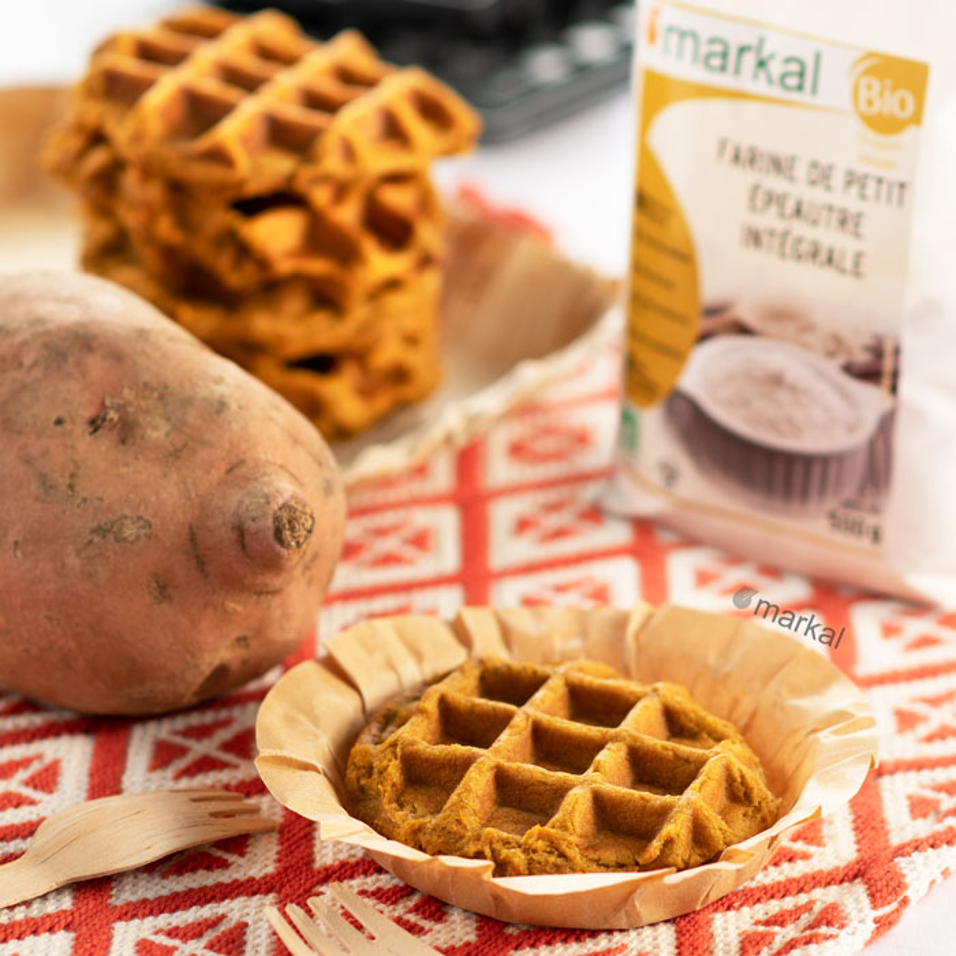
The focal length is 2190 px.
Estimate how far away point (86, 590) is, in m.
0.550
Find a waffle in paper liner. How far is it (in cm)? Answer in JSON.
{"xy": [639, 649], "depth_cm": 58.3}
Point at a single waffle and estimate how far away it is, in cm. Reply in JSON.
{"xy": [559, 773], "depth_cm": 52.9}
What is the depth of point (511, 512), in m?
0.700
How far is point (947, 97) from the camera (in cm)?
58.9
